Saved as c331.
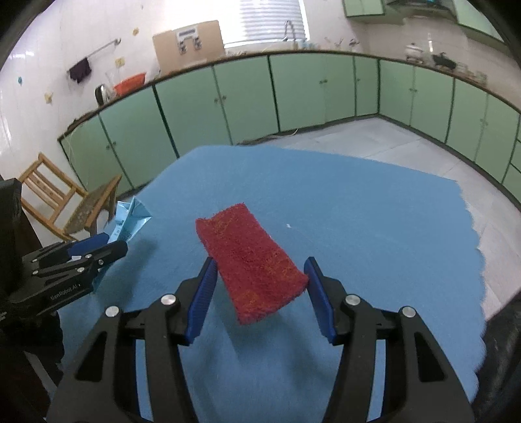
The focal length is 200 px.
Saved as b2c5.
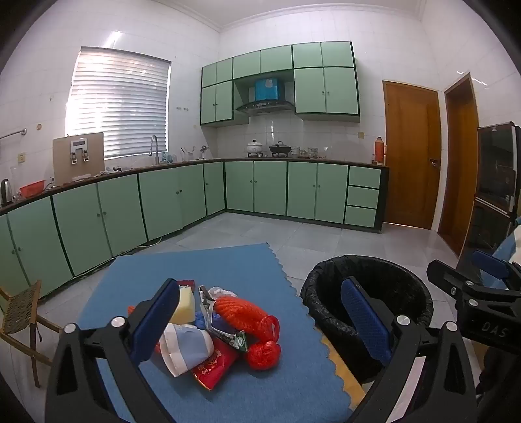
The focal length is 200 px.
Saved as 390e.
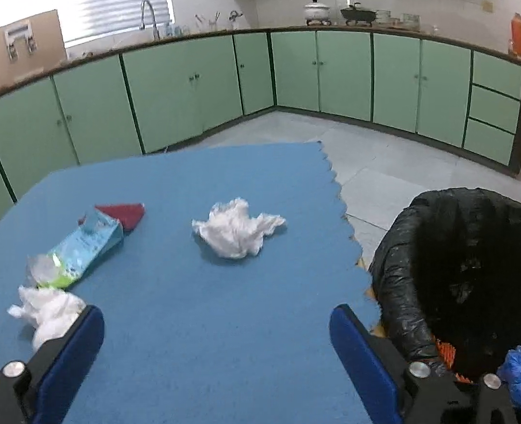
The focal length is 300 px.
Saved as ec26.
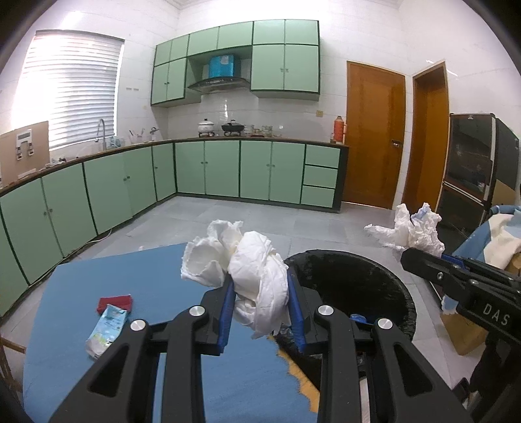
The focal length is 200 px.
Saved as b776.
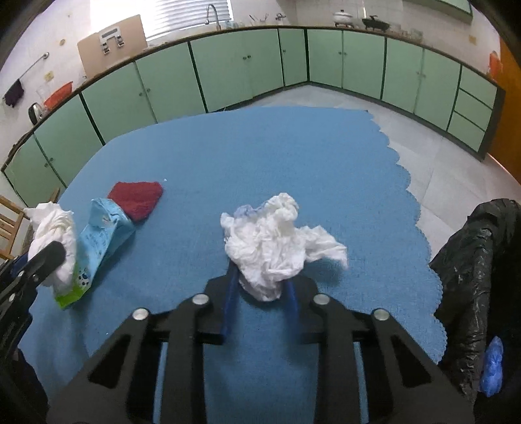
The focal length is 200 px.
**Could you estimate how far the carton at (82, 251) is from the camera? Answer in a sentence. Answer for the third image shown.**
The z-distance from the camera to the carton at (82, 251) is 27.1 centimetres.

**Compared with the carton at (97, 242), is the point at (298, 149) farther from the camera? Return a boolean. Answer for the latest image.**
True

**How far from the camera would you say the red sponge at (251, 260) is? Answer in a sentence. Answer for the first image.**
Looking through the camera, the red sponge at (251, 260) is about 12.2 centimetres away.

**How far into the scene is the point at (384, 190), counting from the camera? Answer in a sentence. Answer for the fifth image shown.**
The estimated depth of the point at (384, 190) from the camera is 15.2 centimetres.

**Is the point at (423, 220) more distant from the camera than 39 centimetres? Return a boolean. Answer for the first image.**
False

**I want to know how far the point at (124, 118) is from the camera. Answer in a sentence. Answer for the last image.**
The point at (124, 118) lies at roughly 104.7 centimetres from the camera.

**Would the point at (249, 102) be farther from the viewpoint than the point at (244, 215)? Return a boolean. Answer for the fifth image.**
True

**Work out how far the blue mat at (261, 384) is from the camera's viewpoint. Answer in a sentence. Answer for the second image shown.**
Relative to the camera, the blue mat at (261, 384) sits at a depth of 22.8 centimetres.

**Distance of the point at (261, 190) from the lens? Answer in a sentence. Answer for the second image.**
The photo places the point at (261, 190) at a depth of 250.4 centimetres.

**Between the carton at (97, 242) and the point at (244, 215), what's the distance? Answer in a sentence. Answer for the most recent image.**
The carton at (97, 242) and the point at (244, 215) sit about 14.3 centimetres from each other.

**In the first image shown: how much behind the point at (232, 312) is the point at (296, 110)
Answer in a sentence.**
The point at (296, 110) is farther from the camera than the point at (232, 312) by 135.6 centimetres.

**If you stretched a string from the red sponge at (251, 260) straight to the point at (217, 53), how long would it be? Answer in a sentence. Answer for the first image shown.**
Between the red sponge at (251, 260) and the point at (217, 53), the distance is 169.0 centimetres.

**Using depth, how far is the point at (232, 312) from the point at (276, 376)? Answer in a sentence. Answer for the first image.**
As the crow flies, the point at (232, 312) to the point at (276, 376) is 7.0 centimetres.

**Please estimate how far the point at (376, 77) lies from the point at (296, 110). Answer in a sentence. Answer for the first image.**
The actual distance between the point at (376, 77) and the point at (296, 110) is close to 113.0 centimetres.

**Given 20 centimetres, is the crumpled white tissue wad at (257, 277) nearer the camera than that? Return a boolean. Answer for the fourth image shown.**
True

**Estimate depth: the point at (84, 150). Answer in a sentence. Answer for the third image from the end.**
Relative to the camera, the point at (84, 150) sits at a depth of 143.7 centimetres.

